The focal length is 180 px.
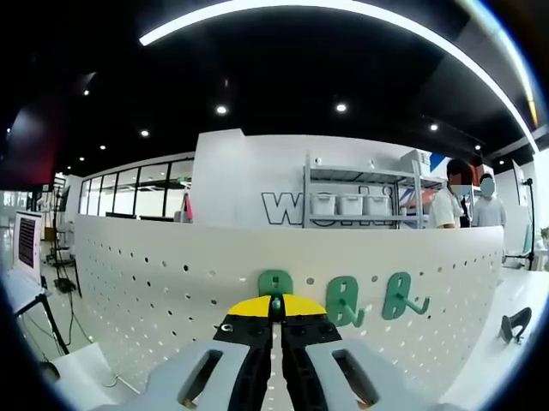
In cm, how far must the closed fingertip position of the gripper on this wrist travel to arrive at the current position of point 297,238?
3.6

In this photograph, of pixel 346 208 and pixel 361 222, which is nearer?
pixel 346 208

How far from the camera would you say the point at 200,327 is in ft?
0.428

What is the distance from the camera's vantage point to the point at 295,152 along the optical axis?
8.596 feet

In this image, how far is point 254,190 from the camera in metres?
2.605

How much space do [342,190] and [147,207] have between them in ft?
13.071

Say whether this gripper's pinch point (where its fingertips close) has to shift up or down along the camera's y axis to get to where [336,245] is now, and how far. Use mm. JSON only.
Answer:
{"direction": "up", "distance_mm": 31}

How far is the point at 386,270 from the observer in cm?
12.0

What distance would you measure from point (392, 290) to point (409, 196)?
3054 mm

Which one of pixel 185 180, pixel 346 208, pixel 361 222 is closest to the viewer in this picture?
pixel 346 208

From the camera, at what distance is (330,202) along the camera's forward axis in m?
1.974

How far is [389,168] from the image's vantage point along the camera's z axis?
8.182 ft

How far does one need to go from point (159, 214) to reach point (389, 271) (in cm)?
407.9

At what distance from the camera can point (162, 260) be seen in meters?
0.138

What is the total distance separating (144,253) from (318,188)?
8.331 feet

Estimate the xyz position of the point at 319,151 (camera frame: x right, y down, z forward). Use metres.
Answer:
(0.641, -0.927, 2.602)

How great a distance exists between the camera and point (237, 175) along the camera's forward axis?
99.89 inches

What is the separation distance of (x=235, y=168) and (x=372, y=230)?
2591 millimetres

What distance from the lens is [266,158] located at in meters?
2.632

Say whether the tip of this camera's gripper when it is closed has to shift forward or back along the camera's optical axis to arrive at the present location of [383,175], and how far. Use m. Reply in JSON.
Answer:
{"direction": "forward", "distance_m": 1.903}

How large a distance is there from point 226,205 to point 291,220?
0.935m

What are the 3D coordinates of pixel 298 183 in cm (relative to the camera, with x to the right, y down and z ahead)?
(31.1, -40.9, 258.4)

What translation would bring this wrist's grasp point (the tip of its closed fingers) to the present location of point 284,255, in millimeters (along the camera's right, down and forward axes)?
(-6, -24, 1)

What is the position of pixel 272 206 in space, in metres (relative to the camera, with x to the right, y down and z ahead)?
(-0.071, -0.074, 2.586)

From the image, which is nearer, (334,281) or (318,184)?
(334,281)

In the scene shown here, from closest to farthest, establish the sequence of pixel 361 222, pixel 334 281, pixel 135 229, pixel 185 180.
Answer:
1. pixel 334 281
2. pixel 135 229
3. pixel 361 222
4. pixel 185 180

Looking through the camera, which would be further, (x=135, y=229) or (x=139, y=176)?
(x=139, y=176)
